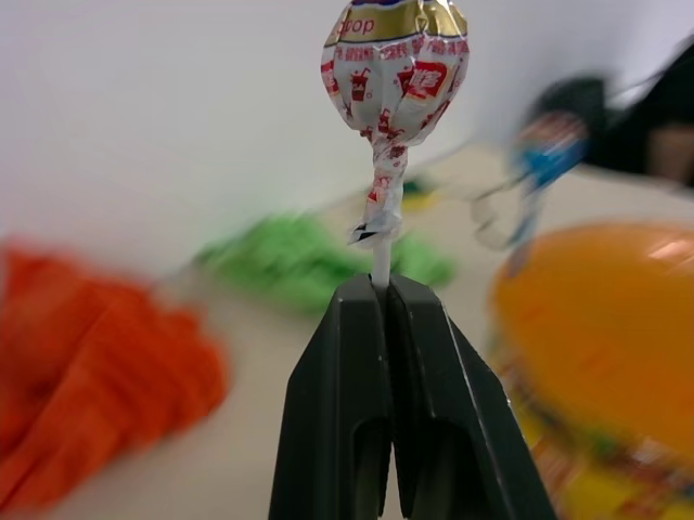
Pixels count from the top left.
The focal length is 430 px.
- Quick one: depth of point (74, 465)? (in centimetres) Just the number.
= 30.5
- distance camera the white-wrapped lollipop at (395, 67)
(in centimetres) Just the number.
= 8.9
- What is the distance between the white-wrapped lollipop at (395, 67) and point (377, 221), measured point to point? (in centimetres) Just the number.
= 3.2
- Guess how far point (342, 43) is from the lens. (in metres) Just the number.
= 0.093
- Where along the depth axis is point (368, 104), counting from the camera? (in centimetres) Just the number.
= 9.4
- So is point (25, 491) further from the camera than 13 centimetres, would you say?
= yep
